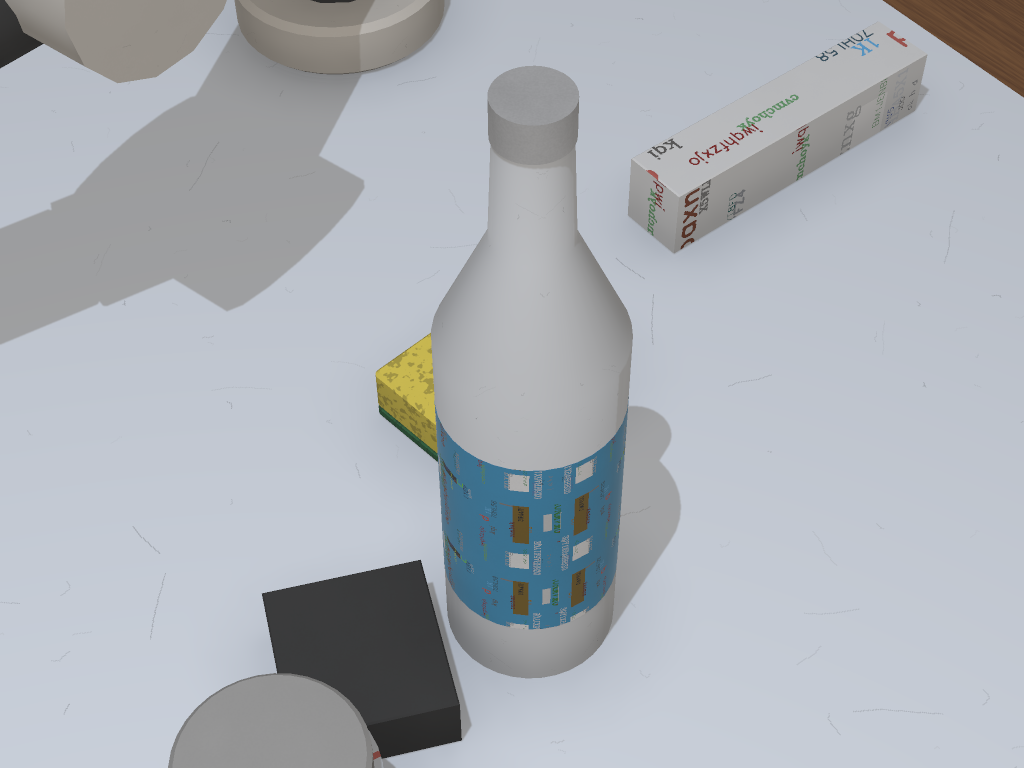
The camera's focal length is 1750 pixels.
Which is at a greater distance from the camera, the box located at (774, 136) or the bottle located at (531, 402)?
the box

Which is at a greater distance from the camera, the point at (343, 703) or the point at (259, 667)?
the point at (259, 667)

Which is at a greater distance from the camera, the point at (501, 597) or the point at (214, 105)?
the point at (214, 105)

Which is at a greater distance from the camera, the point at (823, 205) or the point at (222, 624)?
the point at (823, 205)

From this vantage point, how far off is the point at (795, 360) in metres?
0.895m

